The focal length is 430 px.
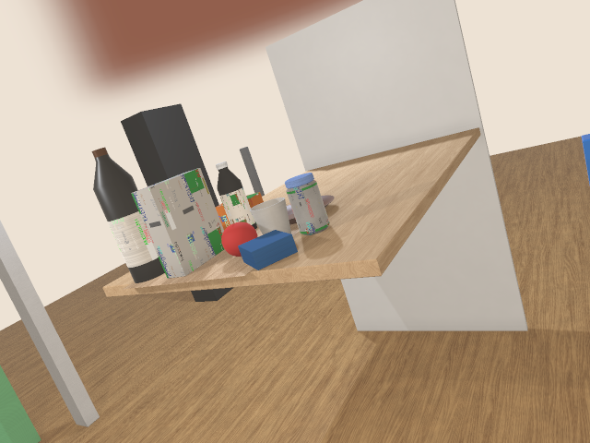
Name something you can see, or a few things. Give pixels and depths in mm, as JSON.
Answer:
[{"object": "bottle", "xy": [124, 218], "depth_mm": 946}, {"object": "cup", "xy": [272, 216], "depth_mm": 899}, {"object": "box", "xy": [181, 221], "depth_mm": 924}]

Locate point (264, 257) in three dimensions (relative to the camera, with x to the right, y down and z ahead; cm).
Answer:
(-5.7, 6.7, 78.9)

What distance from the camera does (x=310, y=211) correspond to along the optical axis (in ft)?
2.892

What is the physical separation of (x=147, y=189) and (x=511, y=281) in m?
1.442

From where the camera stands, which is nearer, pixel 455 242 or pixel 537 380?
pixel 537 380

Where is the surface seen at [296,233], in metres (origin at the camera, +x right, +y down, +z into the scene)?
(0.003, 0.026, 0.955)

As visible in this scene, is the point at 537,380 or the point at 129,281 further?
the point at 537,380

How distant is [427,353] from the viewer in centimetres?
179.1

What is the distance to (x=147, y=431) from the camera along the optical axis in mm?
1911

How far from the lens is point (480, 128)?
1.538 metres

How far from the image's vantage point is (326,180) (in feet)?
4.967

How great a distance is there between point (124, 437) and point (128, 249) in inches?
54.22

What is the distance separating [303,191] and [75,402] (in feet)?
6.135

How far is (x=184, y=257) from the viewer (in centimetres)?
91.7

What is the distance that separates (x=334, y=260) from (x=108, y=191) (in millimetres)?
538

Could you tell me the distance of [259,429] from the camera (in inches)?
66.13

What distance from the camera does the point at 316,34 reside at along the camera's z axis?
1.707 meters

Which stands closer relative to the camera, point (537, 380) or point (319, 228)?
point (319, 228)
